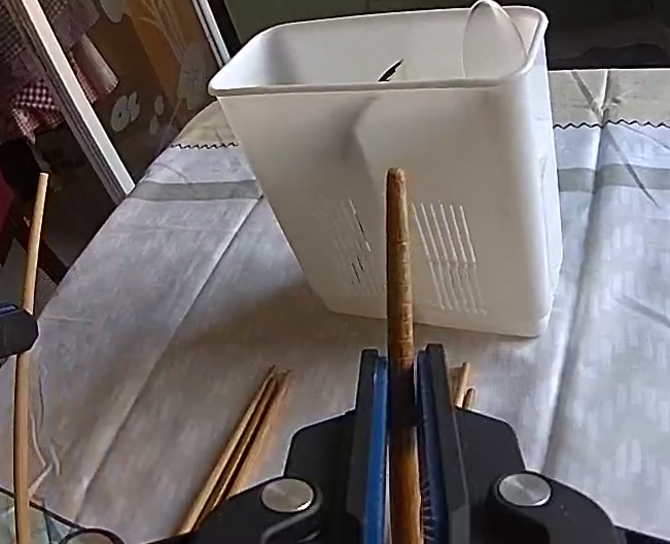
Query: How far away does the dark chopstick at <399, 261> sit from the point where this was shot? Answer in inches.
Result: The depth is 5.6 in.
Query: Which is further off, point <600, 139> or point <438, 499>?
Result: I think point <600, 139>.
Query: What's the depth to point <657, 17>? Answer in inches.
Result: Roughly 65.9 in.
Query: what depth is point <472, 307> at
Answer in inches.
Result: Roughly 12.4 in from the viewpoint.
